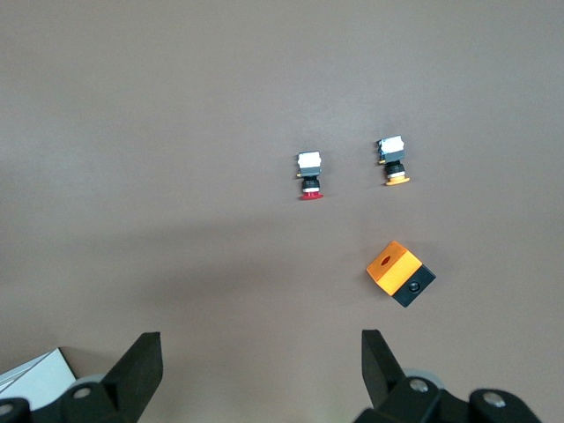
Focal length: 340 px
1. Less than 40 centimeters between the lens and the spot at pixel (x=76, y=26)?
nope
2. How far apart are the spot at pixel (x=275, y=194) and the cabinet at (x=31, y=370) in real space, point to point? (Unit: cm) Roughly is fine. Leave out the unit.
50
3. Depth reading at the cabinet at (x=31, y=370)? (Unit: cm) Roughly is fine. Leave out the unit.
56
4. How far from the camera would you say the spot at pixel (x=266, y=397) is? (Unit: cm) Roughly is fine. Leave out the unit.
65
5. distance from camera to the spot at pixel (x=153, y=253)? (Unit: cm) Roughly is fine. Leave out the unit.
61
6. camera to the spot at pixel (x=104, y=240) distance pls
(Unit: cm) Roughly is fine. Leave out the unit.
60
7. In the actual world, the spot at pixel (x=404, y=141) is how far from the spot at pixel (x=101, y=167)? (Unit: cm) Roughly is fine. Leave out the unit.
52
